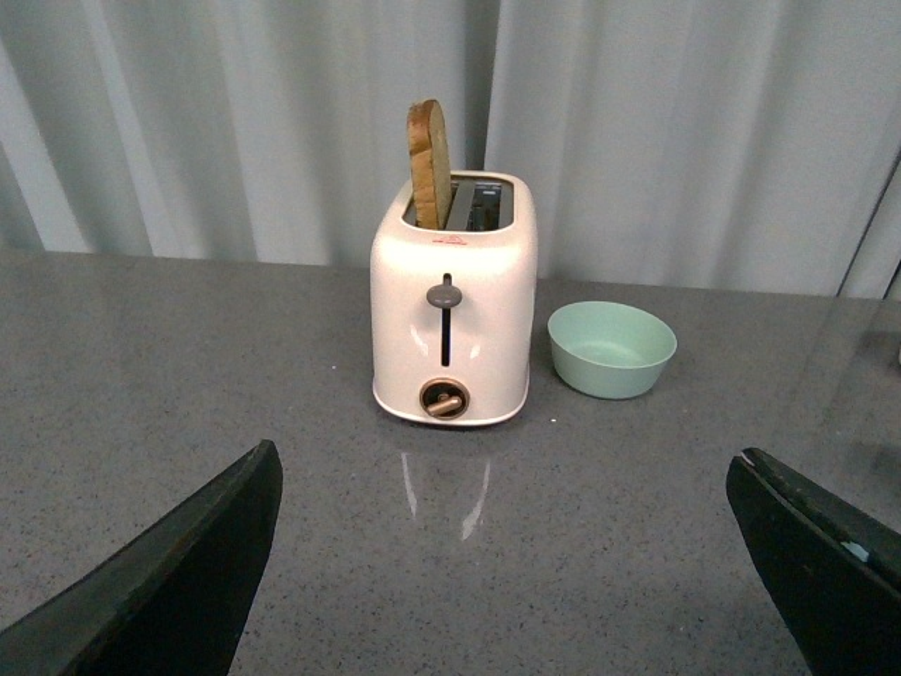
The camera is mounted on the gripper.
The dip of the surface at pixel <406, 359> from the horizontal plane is 89 deg.
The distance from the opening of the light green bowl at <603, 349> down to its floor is 4.2 cm.
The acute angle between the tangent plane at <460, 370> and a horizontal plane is 90 deg.
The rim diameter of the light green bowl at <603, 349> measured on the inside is 12.0 cm.
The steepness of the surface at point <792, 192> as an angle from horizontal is 86 deg.
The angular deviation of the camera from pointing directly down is 59 deg.
